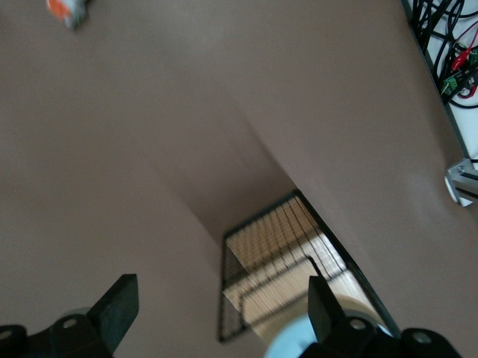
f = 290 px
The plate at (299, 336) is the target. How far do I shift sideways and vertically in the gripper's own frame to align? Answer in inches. The gripper should go 3.5 inches to the right and 6.6 inches down.
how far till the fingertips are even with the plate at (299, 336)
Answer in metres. I'd say 0.212 metres.
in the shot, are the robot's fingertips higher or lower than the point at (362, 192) The robot's fingertips are lower in the shot.
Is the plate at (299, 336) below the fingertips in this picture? Yes.
